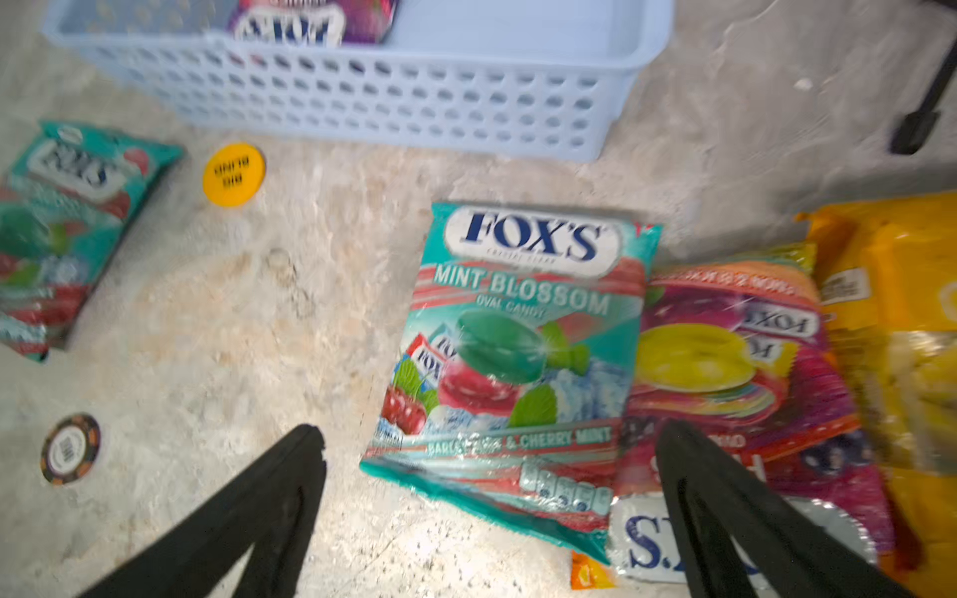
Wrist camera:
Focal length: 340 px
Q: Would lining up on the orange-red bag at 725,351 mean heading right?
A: Yes.
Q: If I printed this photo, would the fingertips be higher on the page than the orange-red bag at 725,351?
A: No.
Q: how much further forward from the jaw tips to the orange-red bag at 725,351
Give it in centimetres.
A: 7.3 cm.
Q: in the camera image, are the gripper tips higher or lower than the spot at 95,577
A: Higher.
